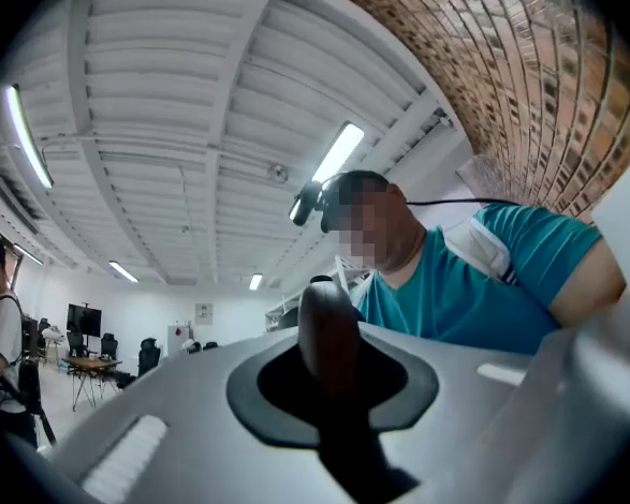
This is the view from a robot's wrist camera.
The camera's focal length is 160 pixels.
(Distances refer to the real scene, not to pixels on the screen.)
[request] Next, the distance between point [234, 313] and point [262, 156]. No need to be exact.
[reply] Estimated: 424 centimetres.
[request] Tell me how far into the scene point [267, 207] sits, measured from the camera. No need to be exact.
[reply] That's 225 centimetres.
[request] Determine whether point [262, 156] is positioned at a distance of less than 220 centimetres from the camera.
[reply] yep
